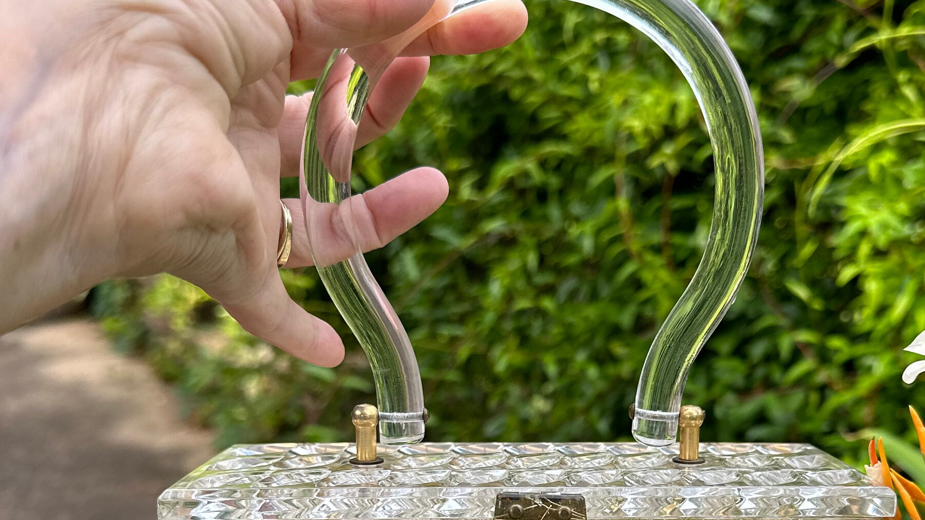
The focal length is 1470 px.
- the curved lucite handle at (x=712, y=101) range from camera: 0.42 meters
- viewer distance to the point at (x=601, y=508): 0.38 meters
- the point at (x=182, y=204) camera range: 0.40 meters
- distance from camera to the textured lucite lid: 0.40 meters
- depth of the point at (x=598, y=503): 0.38 meters
